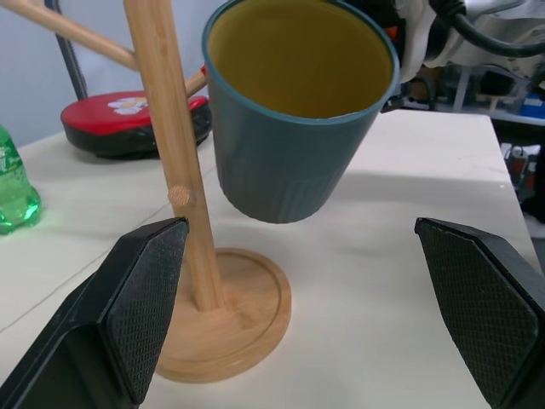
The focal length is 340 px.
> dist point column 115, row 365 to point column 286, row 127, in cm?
About 10.2 cm
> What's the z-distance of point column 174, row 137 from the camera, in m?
About 0.178 m
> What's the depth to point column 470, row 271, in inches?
About 2.9 in
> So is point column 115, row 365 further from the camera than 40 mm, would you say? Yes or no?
Yes
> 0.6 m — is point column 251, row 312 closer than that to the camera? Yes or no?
Yes
